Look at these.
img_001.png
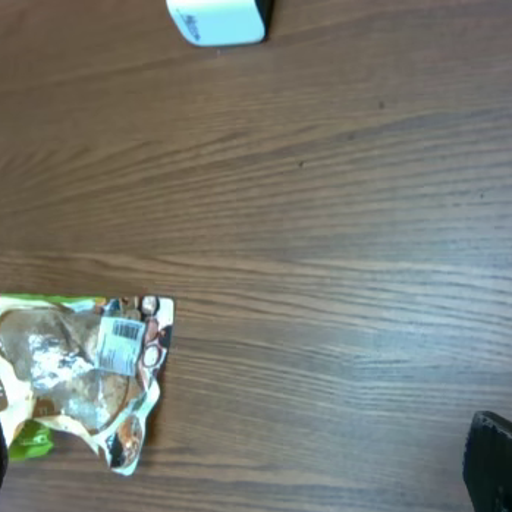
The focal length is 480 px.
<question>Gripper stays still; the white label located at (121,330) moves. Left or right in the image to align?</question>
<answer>right</answer>
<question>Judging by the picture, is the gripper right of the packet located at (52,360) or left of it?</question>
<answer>right</answer>
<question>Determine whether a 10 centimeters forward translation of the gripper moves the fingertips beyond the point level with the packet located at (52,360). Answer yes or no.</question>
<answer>no</answer>
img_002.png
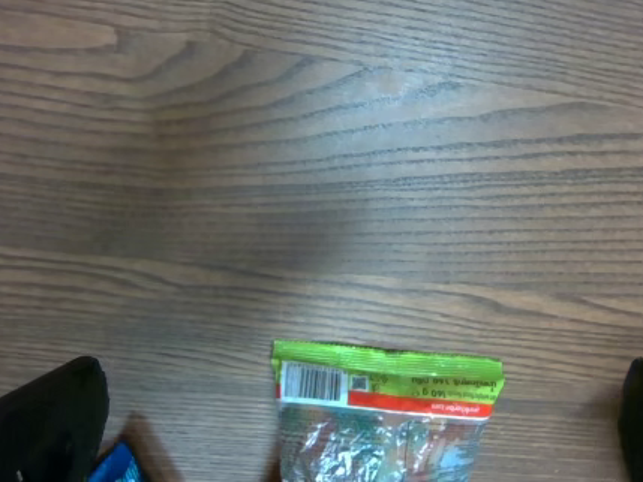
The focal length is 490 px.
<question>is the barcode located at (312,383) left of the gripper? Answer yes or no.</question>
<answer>yes</answer>
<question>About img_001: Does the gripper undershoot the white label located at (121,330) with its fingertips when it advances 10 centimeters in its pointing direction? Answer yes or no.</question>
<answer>yes</answer>
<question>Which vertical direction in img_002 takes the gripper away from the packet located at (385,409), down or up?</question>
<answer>up</answer>
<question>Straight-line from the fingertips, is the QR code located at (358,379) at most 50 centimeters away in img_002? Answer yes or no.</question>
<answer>yes</answer>
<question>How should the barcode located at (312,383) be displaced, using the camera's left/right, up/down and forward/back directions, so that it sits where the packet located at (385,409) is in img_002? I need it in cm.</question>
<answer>4.1 centimeters right, then 1.4 centimeters down, then 0.1 centimeters back</answer>
